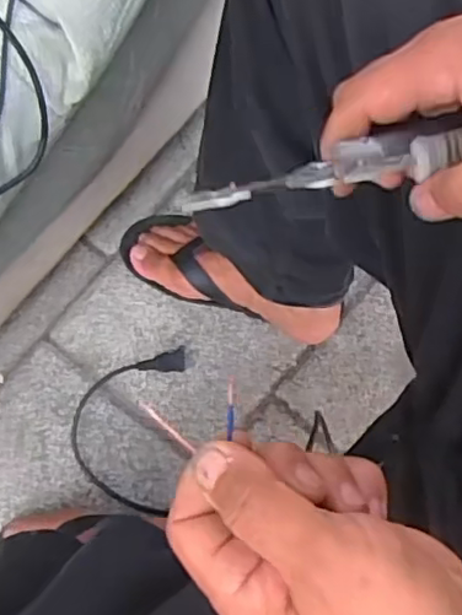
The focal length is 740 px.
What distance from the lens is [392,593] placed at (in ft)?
0.812

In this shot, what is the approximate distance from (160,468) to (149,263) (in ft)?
0.766

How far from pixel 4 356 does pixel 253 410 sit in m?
0.295

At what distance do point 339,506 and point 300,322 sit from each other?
0.519 meters

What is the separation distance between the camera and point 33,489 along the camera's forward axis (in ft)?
2.763

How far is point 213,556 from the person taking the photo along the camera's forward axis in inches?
11.33

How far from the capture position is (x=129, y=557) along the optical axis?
44.3cm

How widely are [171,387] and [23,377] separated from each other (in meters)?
0.170

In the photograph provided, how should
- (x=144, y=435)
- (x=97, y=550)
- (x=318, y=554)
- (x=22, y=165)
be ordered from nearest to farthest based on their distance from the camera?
(x=318, y=554) < (x=97, y=550) < (x=22, y=165) < (x=144, y=435)

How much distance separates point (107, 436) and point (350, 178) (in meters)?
0.608

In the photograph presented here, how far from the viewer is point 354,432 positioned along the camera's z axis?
854 mm

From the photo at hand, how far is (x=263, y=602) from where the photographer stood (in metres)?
0.268

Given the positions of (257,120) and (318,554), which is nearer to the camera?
(318,554)

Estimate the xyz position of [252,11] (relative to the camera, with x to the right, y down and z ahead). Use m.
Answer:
(0.016, -0.203, 0.520)

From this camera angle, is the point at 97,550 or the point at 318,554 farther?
the point at 97,550

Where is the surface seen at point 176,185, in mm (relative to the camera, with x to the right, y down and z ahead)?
(-64, -146, 913)

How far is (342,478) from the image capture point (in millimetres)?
308

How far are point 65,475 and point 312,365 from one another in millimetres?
311

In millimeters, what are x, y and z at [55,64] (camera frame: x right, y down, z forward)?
(-123, -172, 544)

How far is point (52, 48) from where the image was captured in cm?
53.7

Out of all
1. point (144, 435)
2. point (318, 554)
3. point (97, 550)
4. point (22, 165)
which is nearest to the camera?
point (318, 554)

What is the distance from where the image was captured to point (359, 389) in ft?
2.836

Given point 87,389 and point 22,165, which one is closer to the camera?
point 22,165
